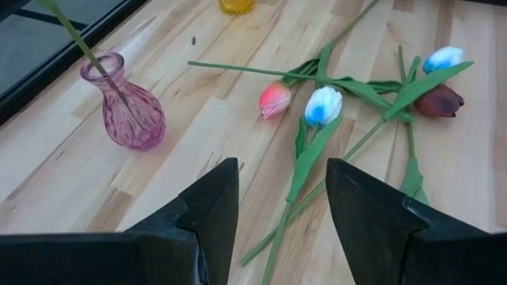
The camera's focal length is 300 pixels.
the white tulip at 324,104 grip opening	3.4 cm
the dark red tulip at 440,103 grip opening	3.8 cm
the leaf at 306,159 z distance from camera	29.7 cm
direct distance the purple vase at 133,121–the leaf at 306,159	17.4 cm
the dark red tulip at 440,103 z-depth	31.3 cm
